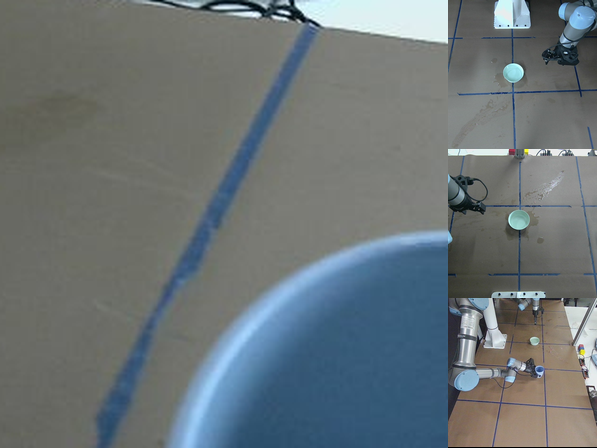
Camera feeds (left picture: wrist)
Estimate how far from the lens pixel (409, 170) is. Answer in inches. 17.5 inches
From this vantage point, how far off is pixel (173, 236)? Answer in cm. 40.7 centimeters
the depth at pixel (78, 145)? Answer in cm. 46.8 centimeters
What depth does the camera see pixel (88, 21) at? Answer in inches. 22.9 inches
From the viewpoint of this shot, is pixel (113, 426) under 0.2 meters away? no
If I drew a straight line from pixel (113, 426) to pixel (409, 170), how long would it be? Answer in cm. 20.3 centimeters
